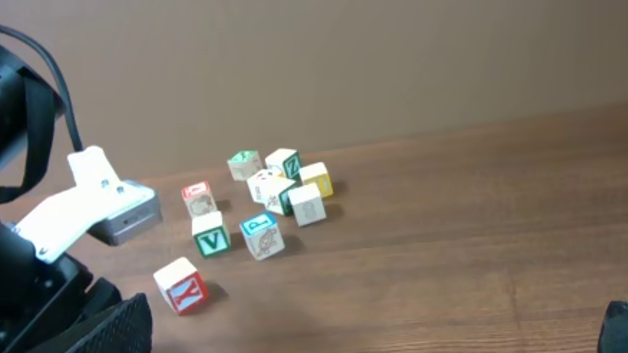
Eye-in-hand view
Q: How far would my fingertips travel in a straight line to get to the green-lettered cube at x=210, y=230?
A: approx. 39.6 cm
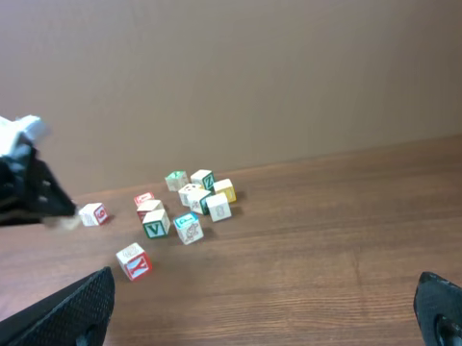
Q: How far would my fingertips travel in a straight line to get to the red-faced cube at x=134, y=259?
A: approx. 33.9 cm
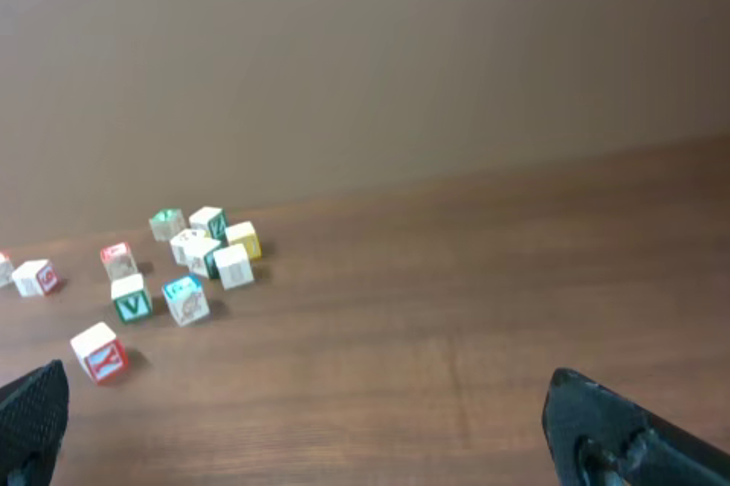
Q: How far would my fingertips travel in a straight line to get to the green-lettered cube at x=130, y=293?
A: approx. 39.4 cm
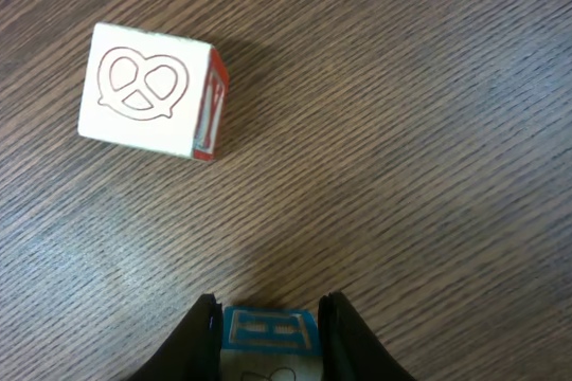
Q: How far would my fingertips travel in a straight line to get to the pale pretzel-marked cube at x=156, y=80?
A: approx. 6.8 cm
